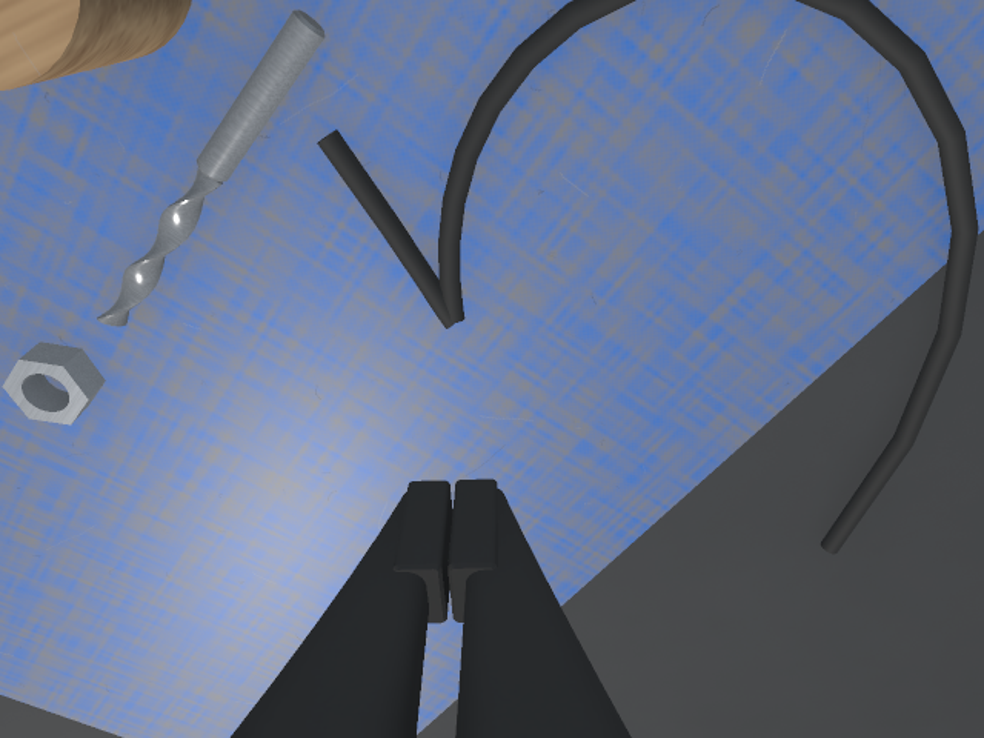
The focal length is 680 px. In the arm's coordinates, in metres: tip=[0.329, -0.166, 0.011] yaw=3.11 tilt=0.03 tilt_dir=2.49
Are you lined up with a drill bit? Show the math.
Drill bit: pixel (222, 154)
Going straight down, the gripper lands at: (466, 293)
Error right in the picture ≈ -0.053 m
Error up in the picture ≈ 0.040 m
Picture right, in the arm's axes = (cos(yaw), sin(yaw)) = (cos(3.11), sin(3.11)) = (-1.000, 0.032)
Picture up, in the arm's axes = (-sin(yaw), cos(yaw)) = (-0.032, -1.000)
Move = error right * picture right + error up * picture up = -0.053 * (-1.000, 0.032) + 0.040 * (-0.032, -1.000) = (0.052, -0.042) m
Goal = tip + move = (0.329, -0.166) + (0.052, -0.042) = (0.381, -0.208) m
Distance to move = sqrt(0.052^2 + (-0.042)^2) = 0.067 m
Lined up (within 0.02 m)? 0.067 >= 0.02, so no
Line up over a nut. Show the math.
Nut: pixel (46, 394)
Going straight down, the gripper lands at: (466, 293)
Error right in the picture ≈ -0.119 m
Error up in the picture ≈ -0.024 m
Picture right, in the arm's axes = (cos(yaw), sin(yaw)) = (cos(3.11), sin(3.11)) = (-1.000, 0.032)
Picture up, in the arm's axes = (-sin(yaw), cos(yaw)) = (-0.032, -1.000)
Move = error right * picture right + error up * picture up = -0.119 * (-1.000, 0.032) + (-0.024) * (-0.032, -1.000) = (0.120, 0.020) m
Goal = tip + move = (0.329, -0.166) + (0.120, 0.020) = (0.449, -0.146) m
Distance to move = sqrt(0.120^2 + 0.020^2) = 0.122 m
Lined up before moving (within 0.02 m)? 0.122 >= 0.02, so no
